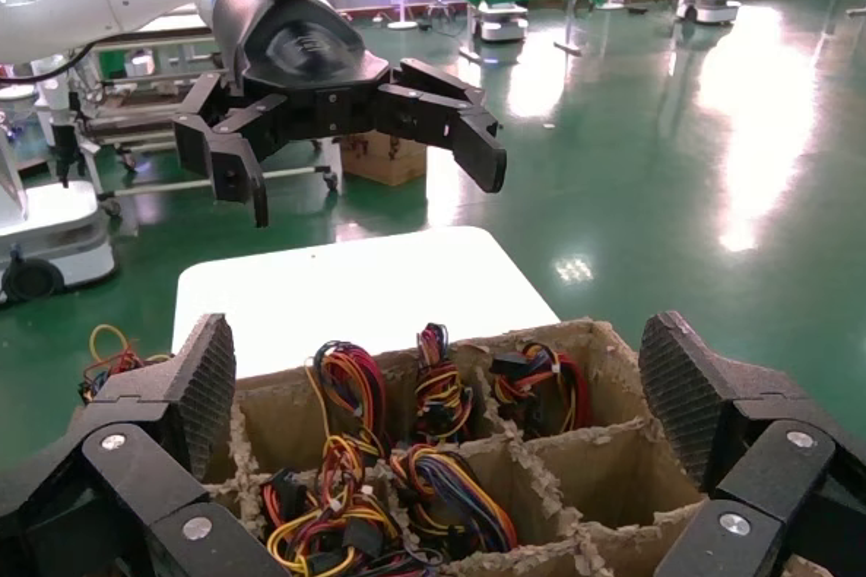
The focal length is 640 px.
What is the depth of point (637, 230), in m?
2.843
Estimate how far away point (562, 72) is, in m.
5.012
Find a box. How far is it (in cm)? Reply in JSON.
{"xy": [381, 158], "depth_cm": 334.5}
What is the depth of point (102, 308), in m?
2.460
